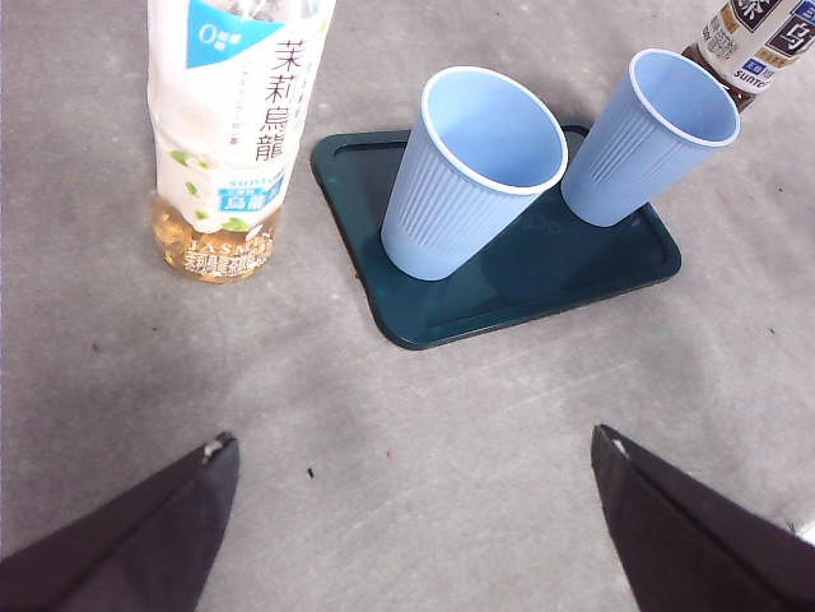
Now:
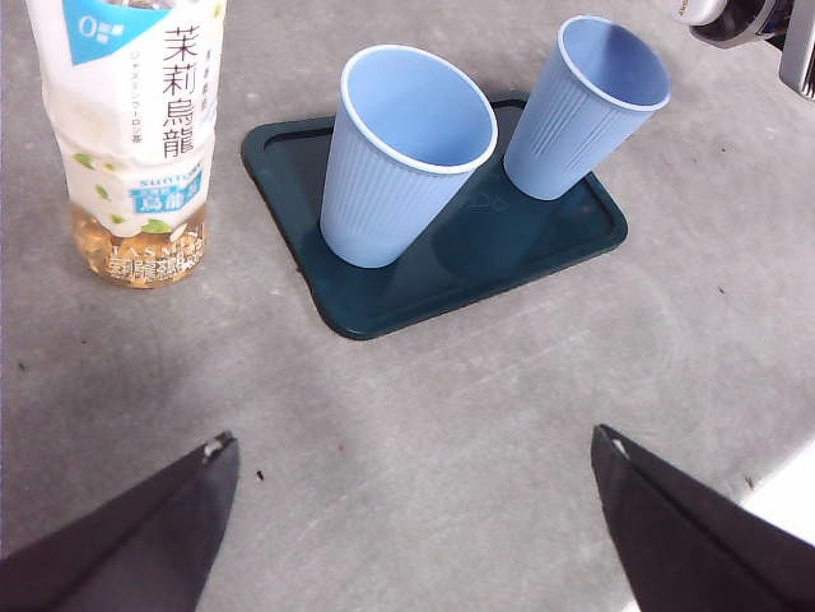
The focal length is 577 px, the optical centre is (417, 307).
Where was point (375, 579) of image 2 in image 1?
[413, 587]
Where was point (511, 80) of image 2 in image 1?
[572, 107]
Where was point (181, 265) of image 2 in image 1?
[251, 264]
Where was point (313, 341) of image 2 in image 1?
[368, 346]
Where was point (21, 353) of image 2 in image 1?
[95, 335]
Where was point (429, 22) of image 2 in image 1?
[496, 45]
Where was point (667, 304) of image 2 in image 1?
[717, 339]
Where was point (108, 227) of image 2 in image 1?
[191, 222]
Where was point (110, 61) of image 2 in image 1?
[222, 67]
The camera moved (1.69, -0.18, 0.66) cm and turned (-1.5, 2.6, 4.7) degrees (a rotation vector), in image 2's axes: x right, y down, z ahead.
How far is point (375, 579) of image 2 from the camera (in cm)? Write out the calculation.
Same point in image 1: (413, 587)
Lens distortion: small
With the camera's turn undone = (413, 587) rotated by (1.5, -2.6, -4.7) degrees = (409, 569)
Shift in x = 409 - 375 = 34 px
Pixels from centre = 409 - 417 = -8 px
Depth = (focal length * move right - pixels from centre * move ahead) / shift = (577 * 1.69 - (-8) * 0.66) / 34 = (975.13 - (-5.28)) / 34 = 980.41 / 34 = 28.8 cm
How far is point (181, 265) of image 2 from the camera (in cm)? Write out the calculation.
Same point in image 1: (251, 264)
Lens distortion: small
With the camera's turn undone = (251, 264) rotated by (1.5, -2.6, -4.7) degrees = (218, 263)
Shift in x = 218 - 181 = 37 px
Pixels from centre = 218 - 417 = -199 px
Depth = (focal length * move right - pixels from centre * move ahead) / shift = (577 * 1.69 - (-199) * 0.66) / 37 = (975.13 - (-131.34)) / 37 = 1106.47 / 37 = 29.9 cm
